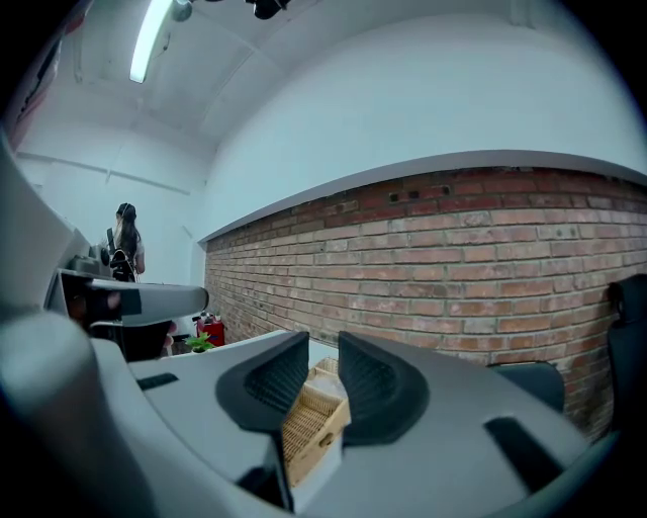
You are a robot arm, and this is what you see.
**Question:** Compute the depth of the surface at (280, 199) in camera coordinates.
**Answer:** 0.689 m

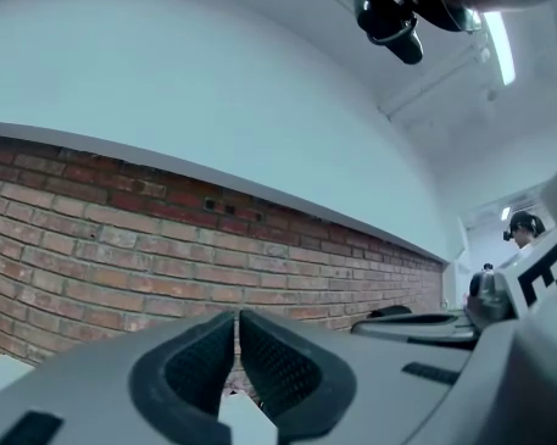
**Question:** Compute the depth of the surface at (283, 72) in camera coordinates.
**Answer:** 0.849 m

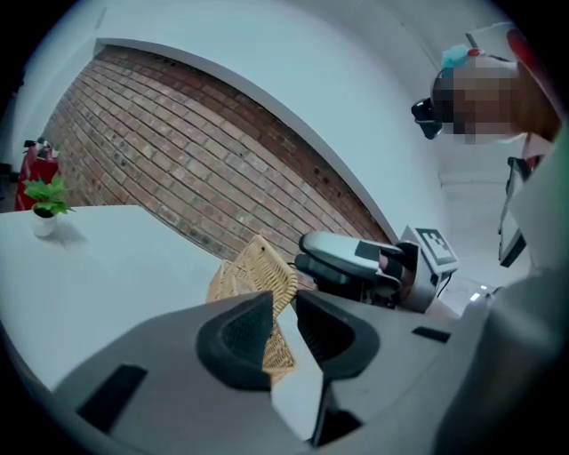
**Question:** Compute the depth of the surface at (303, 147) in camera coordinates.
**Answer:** 0.609 m

